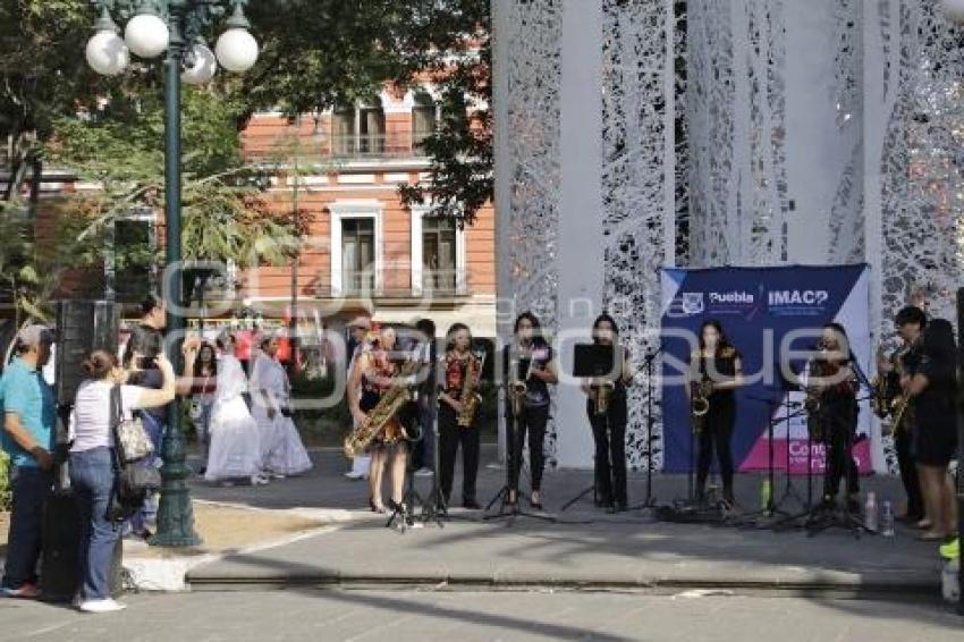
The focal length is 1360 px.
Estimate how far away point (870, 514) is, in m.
11.277
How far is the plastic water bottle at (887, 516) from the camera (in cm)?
1117.2
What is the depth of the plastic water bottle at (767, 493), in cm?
1221.1
